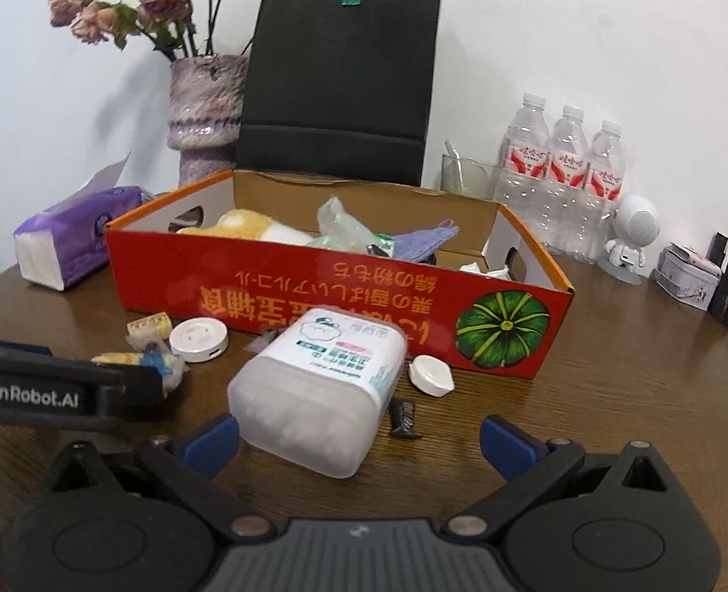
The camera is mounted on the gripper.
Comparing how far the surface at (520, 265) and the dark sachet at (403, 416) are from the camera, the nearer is the dark sachet at (403, 416).
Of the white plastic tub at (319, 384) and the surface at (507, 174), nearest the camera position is the white plastic tub at (319, 384).
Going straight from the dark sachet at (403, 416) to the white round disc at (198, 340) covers 14.1 cm.
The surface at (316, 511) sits 14.2 cm from the camera.
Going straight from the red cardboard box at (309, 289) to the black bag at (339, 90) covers 33.4 cm.
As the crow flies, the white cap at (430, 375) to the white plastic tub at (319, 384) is 8.3 cm.
